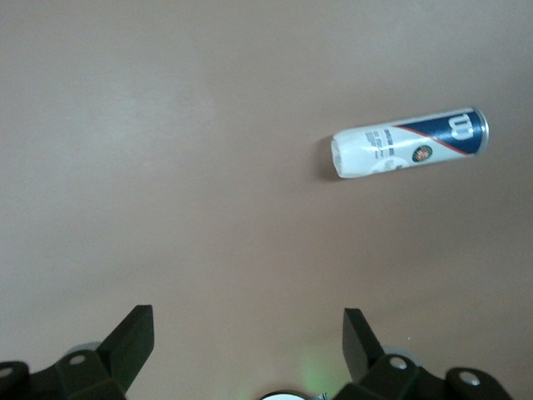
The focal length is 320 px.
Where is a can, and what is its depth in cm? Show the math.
Position in the image: (452, 135)
Edge pixels: (333, 156), (488, 128)
Size in the image = √((488 − 333)² + (156 − 128)²) = 158 px
Actual size ≈ 22.3 cm
Depth = focal length × actual size / size in the image = 320 × 22.3 / 158 = 45.2 cm
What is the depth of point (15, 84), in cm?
49.0
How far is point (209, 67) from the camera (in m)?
0.494
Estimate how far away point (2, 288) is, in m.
0.586
